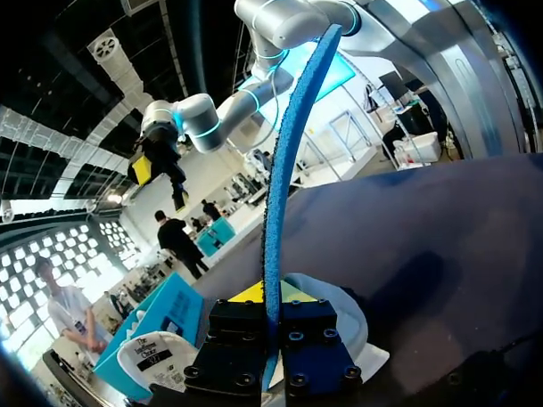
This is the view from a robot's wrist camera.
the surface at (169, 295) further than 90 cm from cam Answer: No
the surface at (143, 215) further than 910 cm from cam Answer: No
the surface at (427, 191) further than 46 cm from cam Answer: No
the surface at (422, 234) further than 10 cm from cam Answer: Yes
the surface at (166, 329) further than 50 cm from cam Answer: No
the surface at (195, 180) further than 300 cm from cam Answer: Yes
